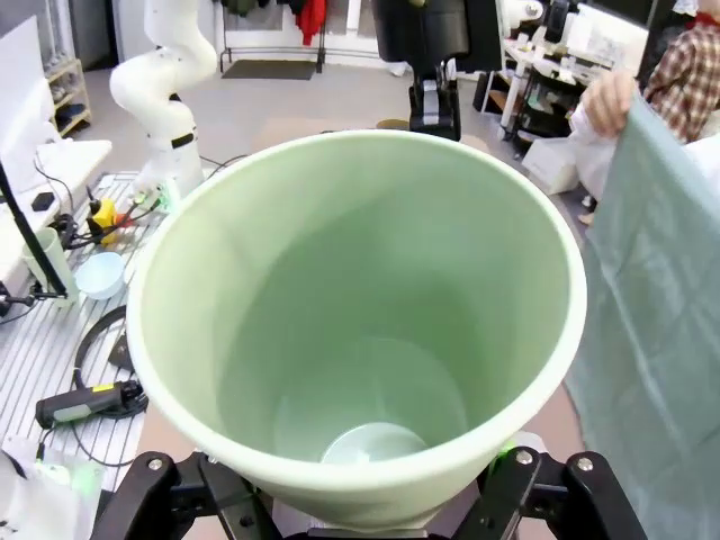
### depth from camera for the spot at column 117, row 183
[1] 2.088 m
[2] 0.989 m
[2] 0.989 m

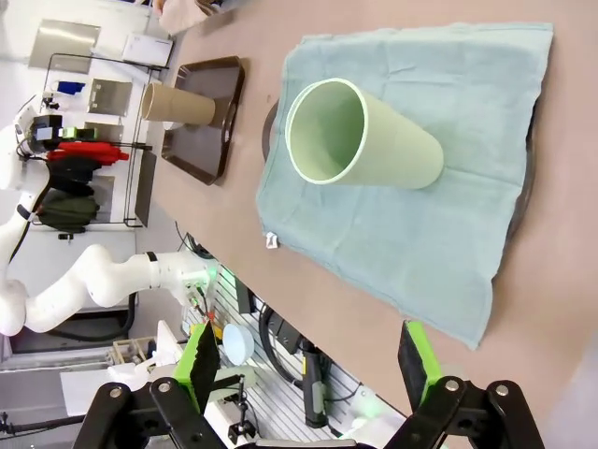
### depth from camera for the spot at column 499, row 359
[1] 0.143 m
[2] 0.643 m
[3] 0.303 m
[3] 0.303 m

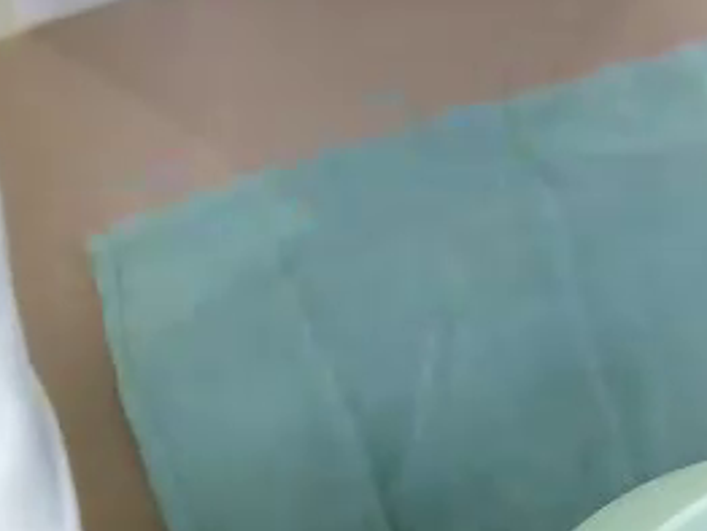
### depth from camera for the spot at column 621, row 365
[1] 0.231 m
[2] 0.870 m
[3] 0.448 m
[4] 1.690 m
[3] 0.448 m

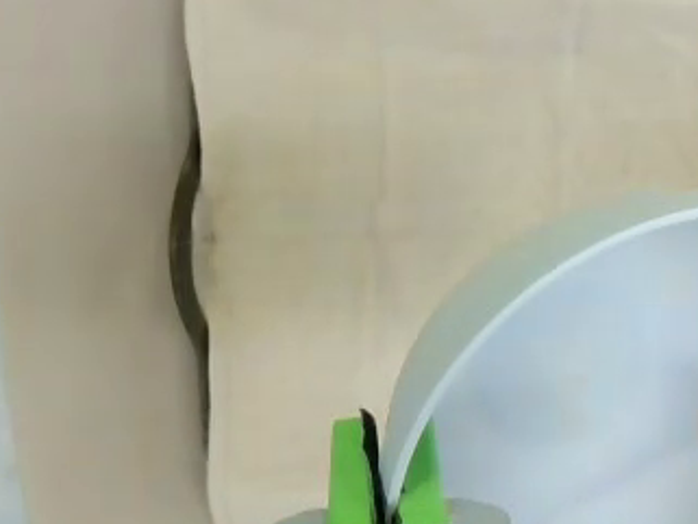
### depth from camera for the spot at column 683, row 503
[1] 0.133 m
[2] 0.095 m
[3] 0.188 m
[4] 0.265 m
[3] 0.188 m

